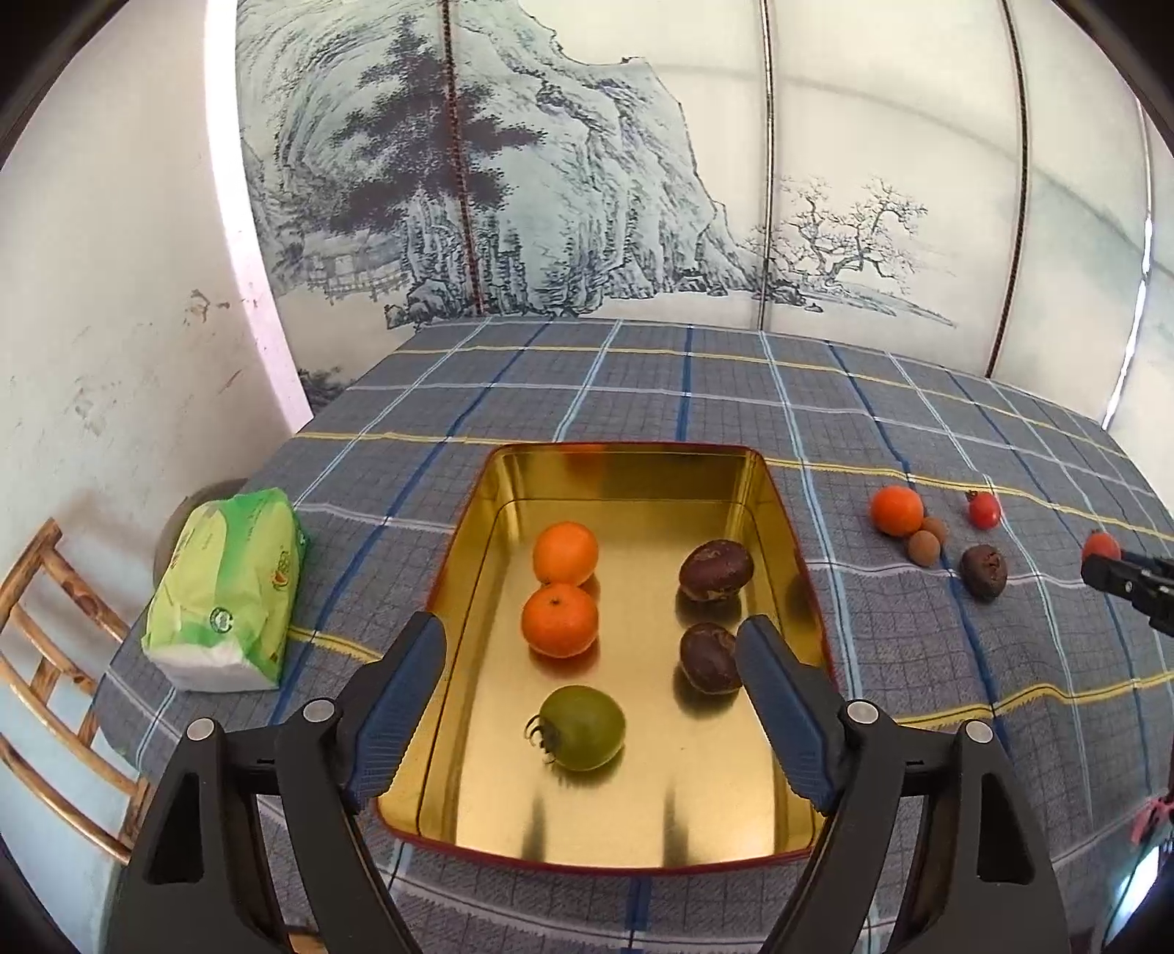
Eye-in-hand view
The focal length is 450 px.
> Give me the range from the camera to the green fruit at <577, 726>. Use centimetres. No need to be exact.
Roughly 17 centimetres.
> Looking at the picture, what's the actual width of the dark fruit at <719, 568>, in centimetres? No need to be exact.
4 centimetres, roughly.
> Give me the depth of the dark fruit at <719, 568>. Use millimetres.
Somewhere near 230 millimetres.
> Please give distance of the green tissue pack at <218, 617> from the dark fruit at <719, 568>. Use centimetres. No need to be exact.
approx 29 centimetres
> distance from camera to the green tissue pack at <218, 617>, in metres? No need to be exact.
It's about 0.19 metres away.
